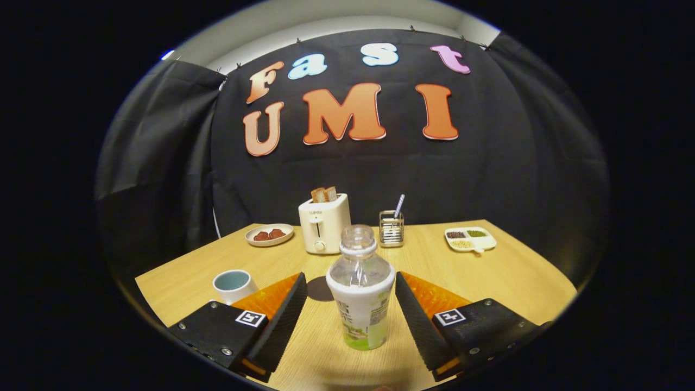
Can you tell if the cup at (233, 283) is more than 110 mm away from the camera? Yes
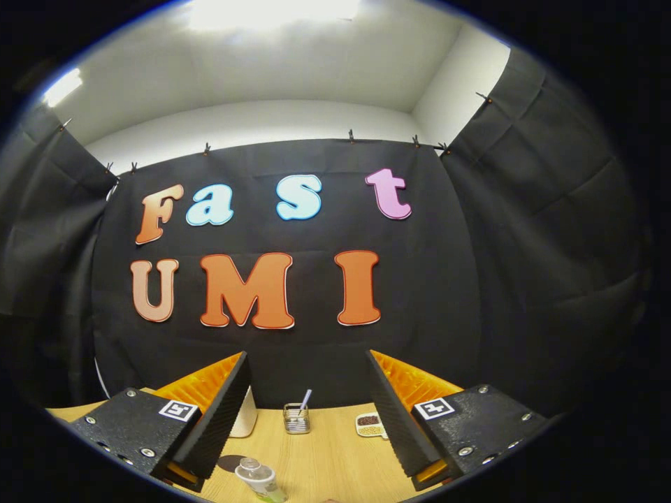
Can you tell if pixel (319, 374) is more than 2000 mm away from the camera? No
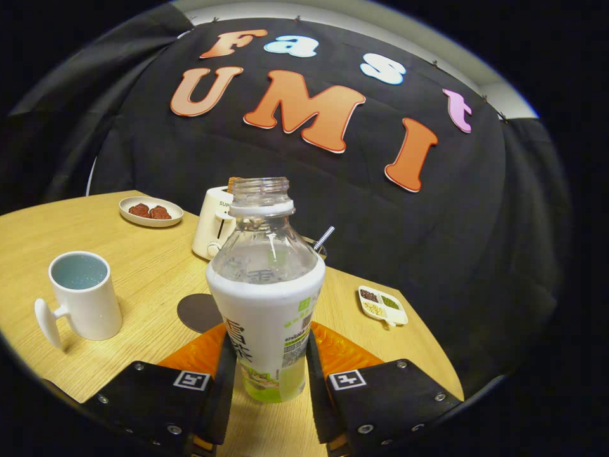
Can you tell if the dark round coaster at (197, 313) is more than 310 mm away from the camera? No
